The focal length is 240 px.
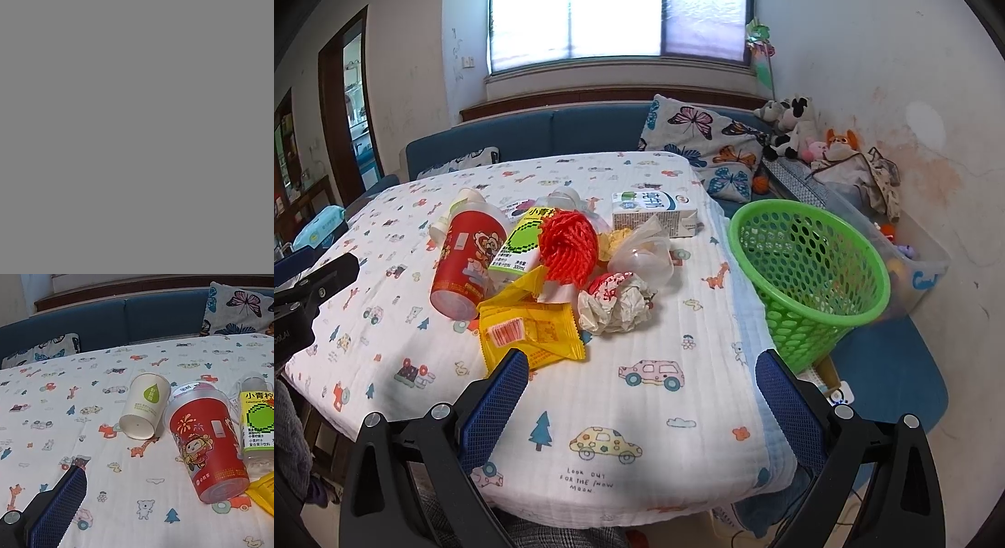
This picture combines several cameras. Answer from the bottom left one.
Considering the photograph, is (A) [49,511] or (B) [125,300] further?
(B) [125,300]

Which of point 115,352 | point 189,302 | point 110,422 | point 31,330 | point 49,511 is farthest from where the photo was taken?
point 31,330

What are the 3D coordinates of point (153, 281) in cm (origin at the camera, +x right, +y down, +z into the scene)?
(8.6, -89.9, 148.4)

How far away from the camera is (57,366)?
0.66 m

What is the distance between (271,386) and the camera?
0.40 m

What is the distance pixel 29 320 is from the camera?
1.42 meters

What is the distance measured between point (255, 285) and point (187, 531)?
5.795 ft

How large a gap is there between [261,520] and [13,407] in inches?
21.00

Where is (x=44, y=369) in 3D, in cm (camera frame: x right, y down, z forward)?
(-27.8, -11.7, 66.1)

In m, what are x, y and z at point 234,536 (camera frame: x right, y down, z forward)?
(0.093, 0.130, 0.203)

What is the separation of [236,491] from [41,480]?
261 mm

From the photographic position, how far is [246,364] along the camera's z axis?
495mm

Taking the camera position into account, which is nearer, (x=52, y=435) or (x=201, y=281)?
(x=52, y=435)

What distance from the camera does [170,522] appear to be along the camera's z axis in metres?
0.23

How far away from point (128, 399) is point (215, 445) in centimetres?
15.8

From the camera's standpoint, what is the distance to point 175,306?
1.29 m

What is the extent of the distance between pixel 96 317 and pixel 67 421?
1113mm

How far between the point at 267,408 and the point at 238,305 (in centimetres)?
112.8

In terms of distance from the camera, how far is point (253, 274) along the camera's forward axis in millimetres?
1470

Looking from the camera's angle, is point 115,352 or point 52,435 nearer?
point 52,435

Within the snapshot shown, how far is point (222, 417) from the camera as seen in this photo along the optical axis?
256 mm

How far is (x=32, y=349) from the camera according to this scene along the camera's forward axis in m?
1.39

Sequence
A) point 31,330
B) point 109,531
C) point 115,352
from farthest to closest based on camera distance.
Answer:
point 31,330 → point 115,352 → point 109,531
